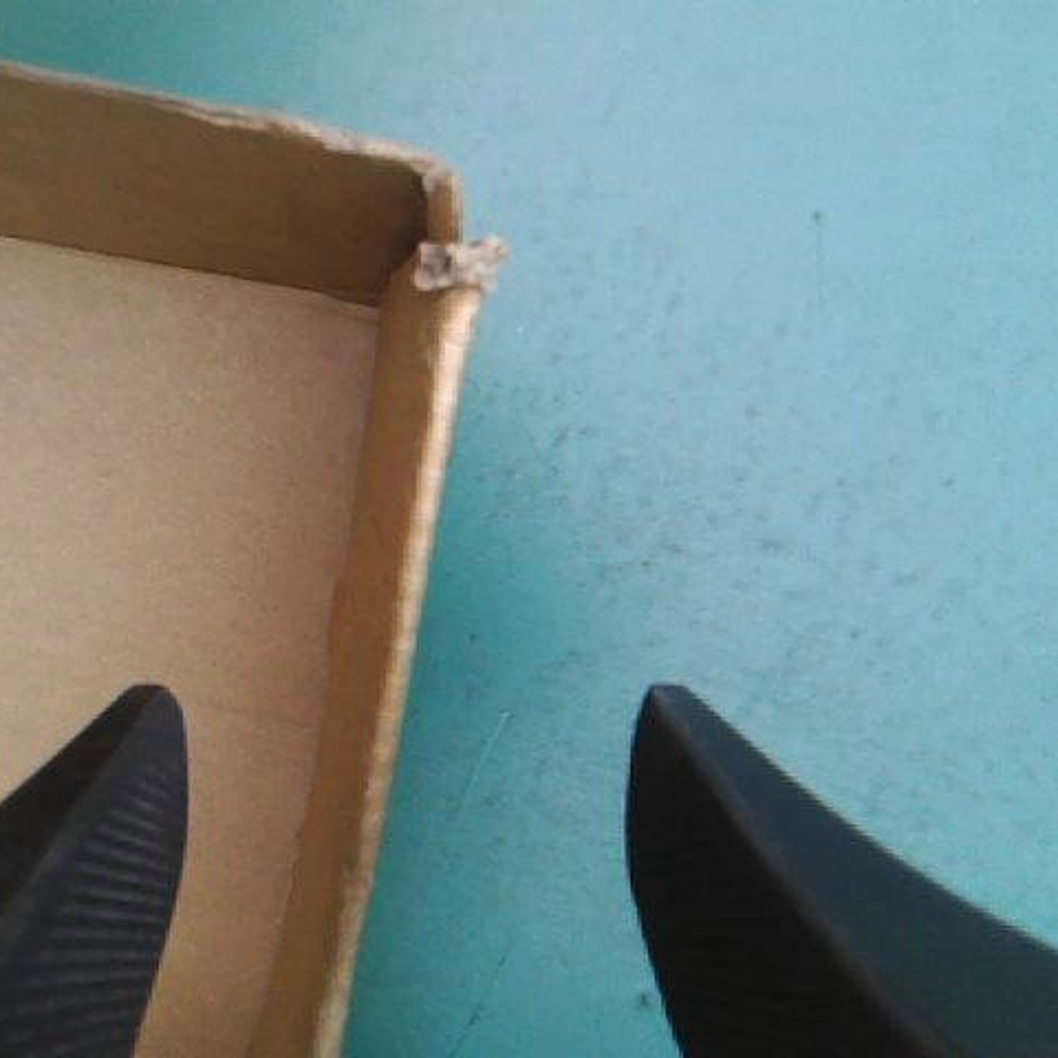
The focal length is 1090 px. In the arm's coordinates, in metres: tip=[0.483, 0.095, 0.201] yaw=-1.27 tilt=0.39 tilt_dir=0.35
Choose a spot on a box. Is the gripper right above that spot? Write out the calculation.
Box: pixel (76, 369)
Where the gripper would land: (404, 640)
Gap right in the image: about -0.072 m
Gap up in the image: about 0.057 m
Image right, in the arm's axes = (cos(yaw), sin(yaw)) = (cos(-1.27), sin(-1.27)) = (0.296, -0.955)
Image up, in the arm's axes = (-sin(yaw), cos(yaw)) = (0.955, 0.296)
Move = gap right * image right + gap up * image up = -0.072 * (0.296, -0.955) + 0.057 * (0.955, 0.296) = (0.033, 0.086) m
Goal = tip + move = (0.483, 0.095) + (0.033, 0.086) = (0.516, 0.181) m
Distance to move = sqrt(0.033^2 + 0.086^2) = 0.092 m
Lined up (within 0.02 m)? 0.092 >= 0.02, so no
